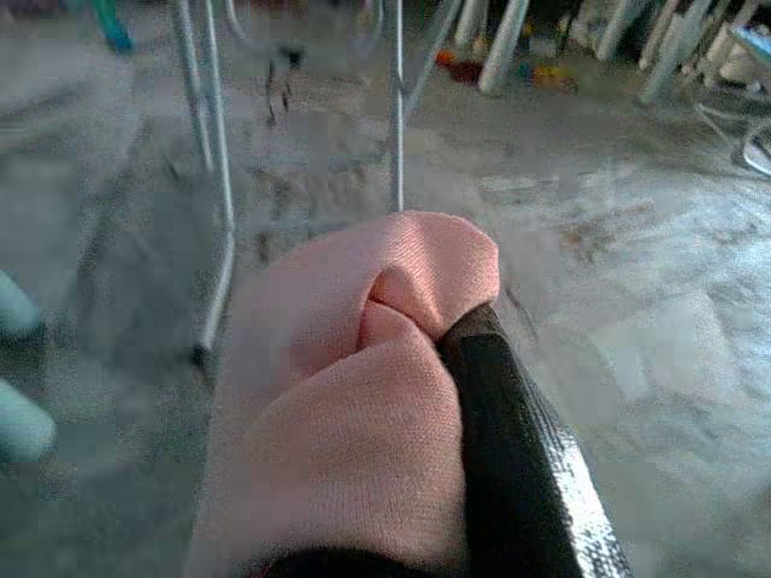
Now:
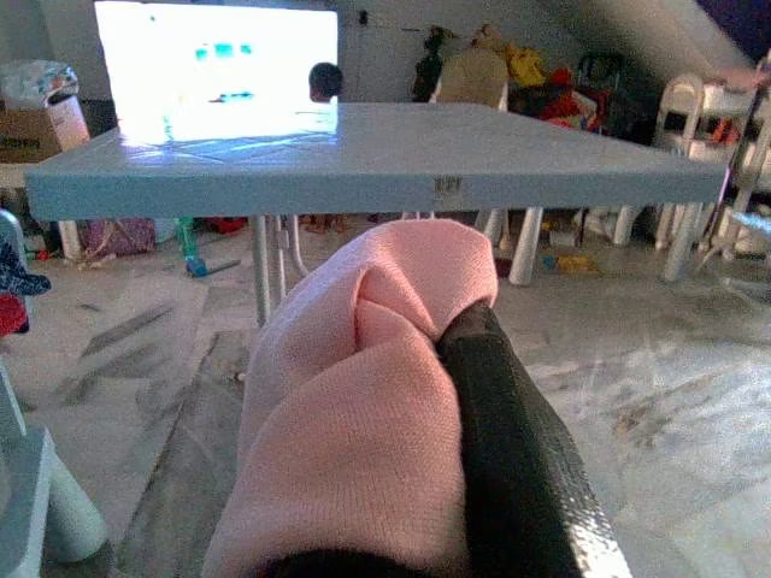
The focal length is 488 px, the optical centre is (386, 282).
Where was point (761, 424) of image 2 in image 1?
[693, 247]
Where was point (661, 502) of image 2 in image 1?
[588, 309]
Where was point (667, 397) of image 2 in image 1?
[615, 218]
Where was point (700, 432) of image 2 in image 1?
[637, 251]
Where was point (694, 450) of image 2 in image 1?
[628, 266]
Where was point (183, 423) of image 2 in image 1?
[114, 212]
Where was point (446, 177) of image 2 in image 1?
out of view
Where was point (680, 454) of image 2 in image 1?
[614, 269]
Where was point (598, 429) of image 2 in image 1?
[544, 242]
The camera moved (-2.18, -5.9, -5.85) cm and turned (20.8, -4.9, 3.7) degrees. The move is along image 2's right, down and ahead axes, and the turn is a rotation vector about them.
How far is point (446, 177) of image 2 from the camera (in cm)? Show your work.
In image 1: out of view, so can't triangulate
Estimated depth ≈ 48.8 cm
